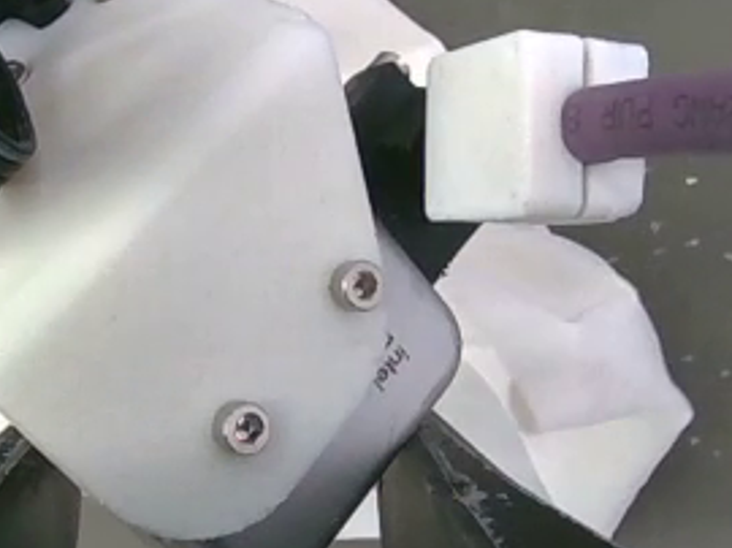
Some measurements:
which one is more distant the surface at [307, 354] or the surface at [692, 229]
Answer:
the surface at [692, 229]
Is the surface at [399, 12] further away from the camera than the surface at [204, 278]? Answer yes or no.
Answer:
yes
Estimate the real-world distance between the surface at [443, 459] and the surface at [307, 354].
Answer:
approx. 2.0 cm
Check whether the distance from the camera to the surface at [443, 459] is below 20 cm. Answer yes or no.
Answer:
yes
What's the distance to the surface at [1, 145] from the camera position?
Answer:
approx. 11.2 cm
Please report the distance between the lens and the surface at [117, 256].
Answer:
approx. 10.2 cm
Now find how far the surface at [1, 145] is from the surface at [692, 229].
Answer:
approx. 18.9 cm
